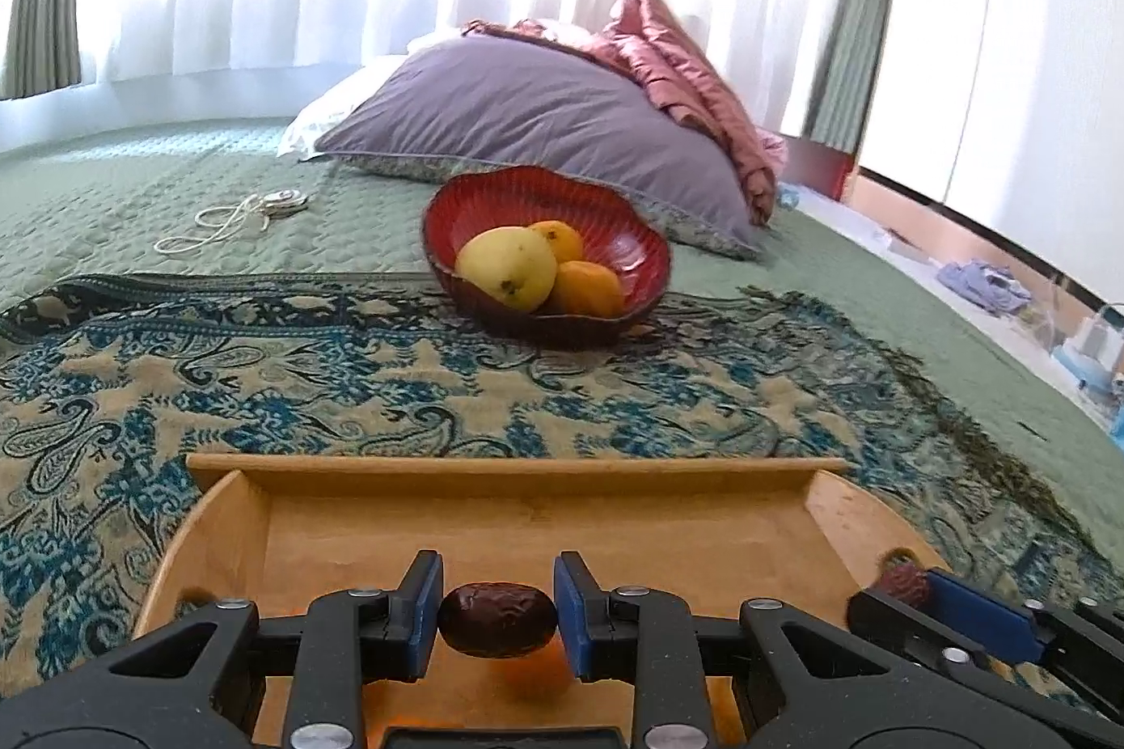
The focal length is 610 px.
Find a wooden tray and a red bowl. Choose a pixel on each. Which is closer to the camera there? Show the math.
Wooden tray: at (283, 531), depth ~ 25.5 cm
Red bowl: at (466, 205), depth ~ 51.5 cm
Depths: 25.5 < 51.5
Closer: wooden tray
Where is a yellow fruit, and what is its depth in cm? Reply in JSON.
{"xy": [512, 264], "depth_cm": 43.4}
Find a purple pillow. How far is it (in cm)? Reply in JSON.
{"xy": [471, 103], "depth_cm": 80.8}
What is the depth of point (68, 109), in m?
1.142
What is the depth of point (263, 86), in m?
1.264
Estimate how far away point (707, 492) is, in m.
0.320
